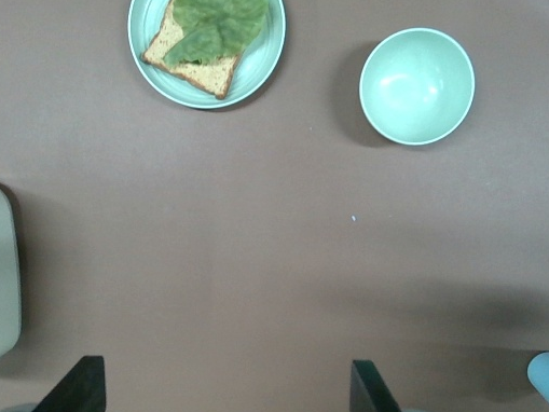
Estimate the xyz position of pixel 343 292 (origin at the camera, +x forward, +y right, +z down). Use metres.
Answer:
(0.589, 0.097, 0.123)

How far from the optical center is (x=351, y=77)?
0.56 meters

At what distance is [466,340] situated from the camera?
1.956ft

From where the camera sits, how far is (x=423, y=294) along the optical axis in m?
0.59

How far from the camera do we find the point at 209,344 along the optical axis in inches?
23.38

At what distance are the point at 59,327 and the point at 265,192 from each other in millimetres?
361

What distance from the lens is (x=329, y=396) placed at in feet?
1.98

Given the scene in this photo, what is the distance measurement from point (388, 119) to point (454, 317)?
0.29 m

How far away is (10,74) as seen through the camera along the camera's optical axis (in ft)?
1.83

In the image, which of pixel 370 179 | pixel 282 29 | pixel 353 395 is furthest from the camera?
pixel 370 179

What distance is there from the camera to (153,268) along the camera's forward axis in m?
0.58

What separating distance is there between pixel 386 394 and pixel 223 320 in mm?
489

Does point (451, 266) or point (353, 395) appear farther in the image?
point (451, 266)

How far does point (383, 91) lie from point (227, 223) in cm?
27.0

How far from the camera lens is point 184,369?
0.60 metres

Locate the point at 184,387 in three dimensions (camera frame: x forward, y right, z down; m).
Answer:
(0.599, -0.132, 0.269)

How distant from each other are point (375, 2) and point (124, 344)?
1.914ft

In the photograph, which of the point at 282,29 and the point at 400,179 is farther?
the point at 400,179

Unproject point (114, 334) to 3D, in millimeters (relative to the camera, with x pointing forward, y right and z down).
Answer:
(591, -234, 189)

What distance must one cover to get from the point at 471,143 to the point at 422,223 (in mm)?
123

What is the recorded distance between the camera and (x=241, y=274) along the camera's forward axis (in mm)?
585

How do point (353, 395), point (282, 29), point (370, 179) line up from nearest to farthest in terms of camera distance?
point (353, 395) → point (282, 29) → point (370, 179)
